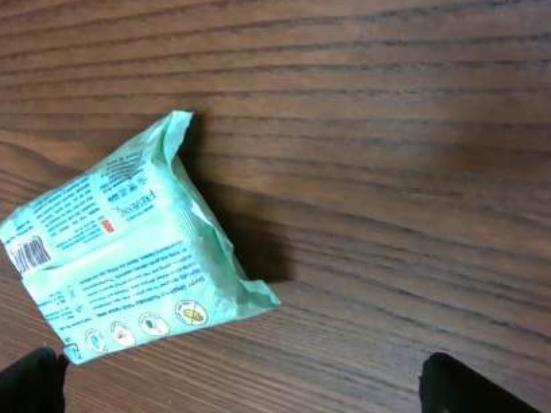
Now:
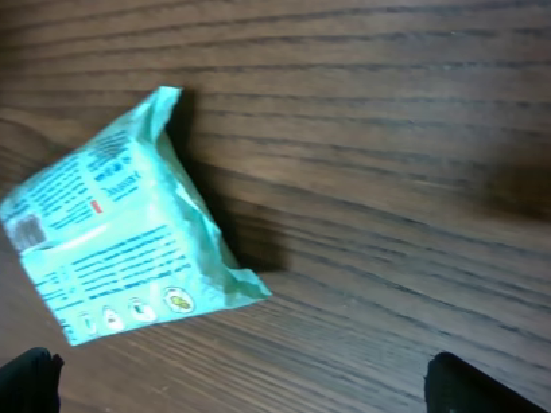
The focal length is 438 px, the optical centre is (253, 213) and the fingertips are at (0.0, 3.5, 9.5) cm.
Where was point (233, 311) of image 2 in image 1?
[241, 321]
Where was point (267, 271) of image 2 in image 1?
[274, 281]
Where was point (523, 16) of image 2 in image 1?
[504, 50]
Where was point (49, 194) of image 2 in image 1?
[56, 215]
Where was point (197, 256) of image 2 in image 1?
[211, 269]
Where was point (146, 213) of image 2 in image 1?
[160, 230]
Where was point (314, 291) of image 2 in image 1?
[319, 298]
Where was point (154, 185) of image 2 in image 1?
[170, 204]
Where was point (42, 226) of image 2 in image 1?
[47, 247]
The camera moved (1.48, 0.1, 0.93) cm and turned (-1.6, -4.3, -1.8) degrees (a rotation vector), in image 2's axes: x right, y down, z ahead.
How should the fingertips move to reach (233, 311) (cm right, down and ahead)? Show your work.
Match in image 1: (241, 321)
Lens distortion: small
With the camera's turn undone = (241, 321) rotated by (1.6, 4.3, 1.8) degrees = (271, 308)
Parallax in x = 271 − 233 = 38 px
Pixels from centre = 271 − 253 = 18 px
Depth = (focal length × move right − pixels from centre × move ahead) ÷ parallax = (438 × 1.48 − 18 × 0.93) ÷ 38 = (648.24 − 16.74) ÷ 38 = 631.5 ÷ 38 = 16.6 cm
Right of the camera = (x − centre x) × depth ÷ focal length = (233 − 253) × 16.6 ÷ 438 = -0.8 cm
Down from the camera = (y − centre y) × depth ÷ focal length = (311 − 213) × 16.6 ÷ 438 = 3.7 cm
From the fingertips = (right, down, depth) − fingertips = (-0.8, 3.7, 16.6) − (0.0, 3.5, 9.5) = (-0.8, 0.2, 7.1) cm
Would closing now pinch that exact spot? no
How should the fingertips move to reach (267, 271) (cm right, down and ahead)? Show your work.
Match in image 1: (274, 281)
Lens distortion: small
With the camera's turn undone = (274, 281) rotated by (1.6, 4.3, 1.8) degrees = (305, 270)
Parallax in x = 305 − 267 = 38 px
Pixels from centre = 305 − 253 = 52 px
Depth = (focal length × move right − pixels from centre × move ahead) ÷ parallax = (438 × 1.48 − 52 × 0.93) ÷ 38 = (648.24 − 48.36) ÷ 38 = 599.88 ÷ 38 = 15.8 cm
Right of the camera = (x − centre x) × depth ÷ focal length = (267 − 253) × 15.8 ÷ 438 = 0.5 cm
Down from the camera = (y − centre y) × depth ÷ focal length = (271 − 213) × 15.8 ÷ 438 = 2.1 cm
From the fingertips = (right, down, depth) − fingertips = (0.5, 2.1, 15.8) − (0.0, 3.5, 9.5) = (0.5, -1.4, 6.3) cm
Would closing now pinch that exact spot? no
